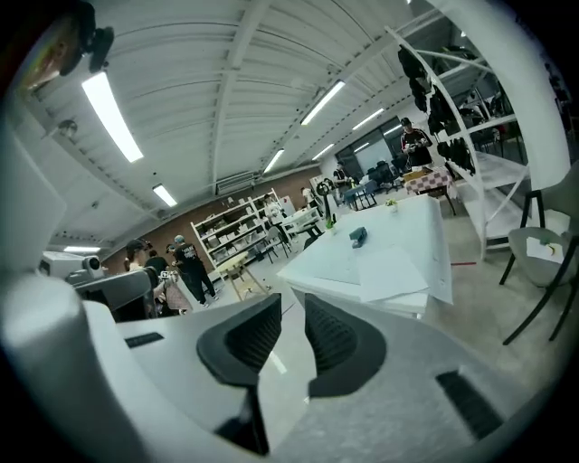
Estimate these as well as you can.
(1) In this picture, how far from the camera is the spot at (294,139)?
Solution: 384 cm
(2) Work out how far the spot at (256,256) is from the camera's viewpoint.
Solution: 424 cm
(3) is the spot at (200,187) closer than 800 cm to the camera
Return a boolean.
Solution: true
